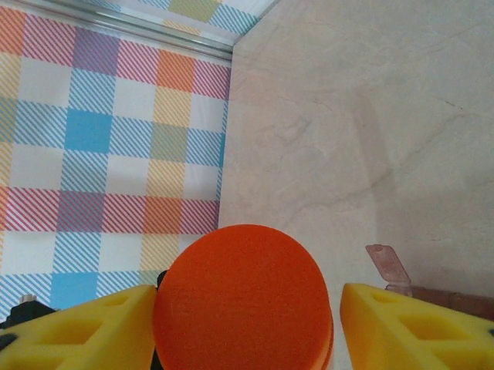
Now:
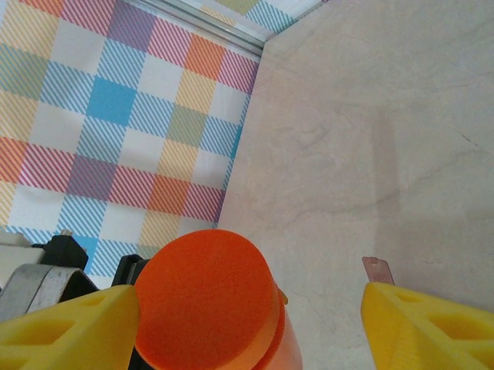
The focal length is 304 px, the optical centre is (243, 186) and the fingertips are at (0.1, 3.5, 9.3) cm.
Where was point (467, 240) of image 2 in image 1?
[471, 209]
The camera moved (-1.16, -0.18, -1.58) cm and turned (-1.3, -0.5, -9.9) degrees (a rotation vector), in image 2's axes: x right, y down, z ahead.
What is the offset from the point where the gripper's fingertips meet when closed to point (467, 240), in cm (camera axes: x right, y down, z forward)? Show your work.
In image 1: (471, 209)
Lens distortion: small
Without the rotation = (471, 209) rotated by (1.3, 0.5, 9.9) degrees = (468, 241)
Disparity in x = 468 - 467 = 1 px, too small to triangulate
Depth by eye ≈ 24.7 cm
Right of the camera ≈ 18.4 cm
Down from the camera ≈ 4.5 cm
From the fingertips = (right, down, depth) - fingertips = (18.4, 4.5, 24.7) - (0.1, 3.5, 9.3) = (18.3, 1.0, 15.4) cm
Is that point where the fingertips would close? no
